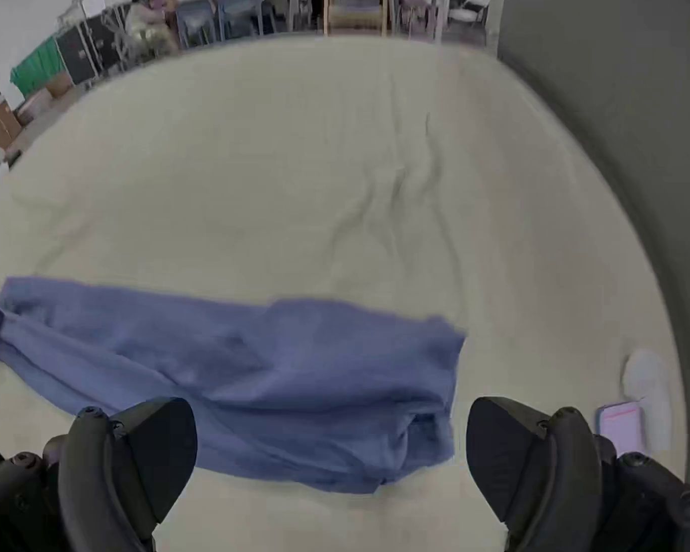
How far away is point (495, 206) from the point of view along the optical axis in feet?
1.16

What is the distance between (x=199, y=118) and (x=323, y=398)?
0.59 m

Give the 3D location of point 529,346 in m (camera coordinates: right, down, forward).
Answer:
(0.193, 0.072, 0.254)

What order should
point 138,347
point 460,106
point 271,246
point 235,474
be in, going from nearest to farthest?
point 235,474
point 138,347
point 271,246
point 460,106

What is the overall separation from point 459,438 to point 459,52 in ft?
3.90

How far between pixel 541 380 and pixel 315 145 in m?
0.43

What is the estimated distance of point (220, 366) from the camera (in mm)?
223

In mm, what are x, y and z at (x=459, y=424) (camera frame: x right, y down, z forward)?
(102, 130, 219)

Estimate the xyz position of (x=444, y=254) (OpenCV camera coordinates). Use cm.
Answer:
(11.1, -2.4, 31.0)

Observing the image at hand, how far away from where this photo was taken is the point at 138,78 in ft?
2.72

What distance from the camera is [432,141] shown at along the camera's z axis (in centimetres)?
42.7

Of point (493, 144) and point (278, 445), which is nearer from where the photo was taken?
point (278, 445)

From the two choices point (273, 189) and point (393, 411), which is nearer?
point (393, 411)

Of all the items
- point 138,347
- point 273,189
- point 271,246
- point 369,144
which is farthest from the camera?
point 369,144

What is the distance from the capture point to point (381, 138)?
42.7 cm

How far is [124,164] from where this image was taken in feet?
1.39

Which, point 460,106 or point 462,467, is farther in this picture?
point 460,106

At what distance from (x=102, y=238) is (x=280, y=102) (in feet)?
1.39

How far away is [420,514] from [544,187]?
18.61 inches

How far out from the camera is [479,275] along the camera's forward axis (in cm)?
29.7

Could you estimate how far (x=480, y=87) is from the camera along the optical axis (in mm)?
588

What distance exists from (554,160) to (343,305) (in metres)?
0.50

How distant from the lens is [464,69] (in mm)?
668
